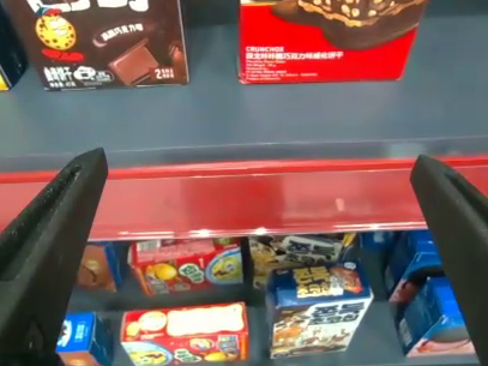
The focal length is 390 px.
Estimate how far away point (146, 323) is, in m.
0.49
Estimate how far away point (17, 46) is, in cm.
25.8
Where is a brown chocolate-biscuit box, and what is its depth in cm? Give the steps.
Location: (97, 22)
Edges: (14, 29), (182, 29)
Size in pixels = 182 − 14 = 168 px
Physical size ≈ 9.6 cm
Distance = focal length × physical size ÷ size in pixels = 390 × 9.6 ÷ 168 = 22.3 cm
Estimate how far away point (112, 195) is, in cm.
21.4
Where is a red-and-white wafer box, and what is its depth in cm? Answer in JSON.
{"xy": [336, 22], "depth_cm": 21.3}
